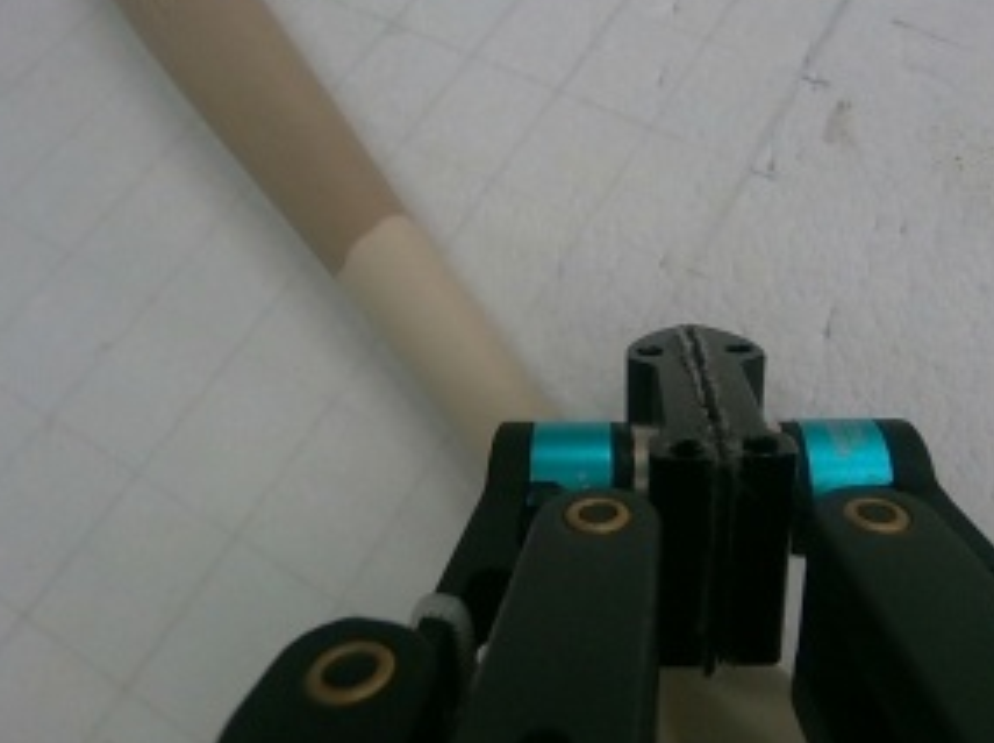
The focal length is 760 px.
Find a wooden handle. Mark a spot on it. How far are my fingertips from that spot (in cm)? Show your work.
Where the fingertips would meet: pixel (669, 409), depth ≈ 11.2 cm
Wooden handle: pixel (200, 19), depth ≈ 14.3 cm
Ahead = object depth - fingertip depth = 14.3 - 11.2 = 3.1 cm
Right of the fingertips ≈ -8.7 cm
Down from the fingertips ≈ -7.2 cm
Straight-line distance = sqrt(ahead^2 + right^2 + down^2) = sqrt(3.1^2 + (-8.7)^2 + (-7.2)^2) = 11.7 cm
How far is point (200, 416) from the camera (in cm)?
12.0
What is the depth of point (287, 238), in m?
0.132
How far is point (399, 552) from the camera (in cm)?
11.0
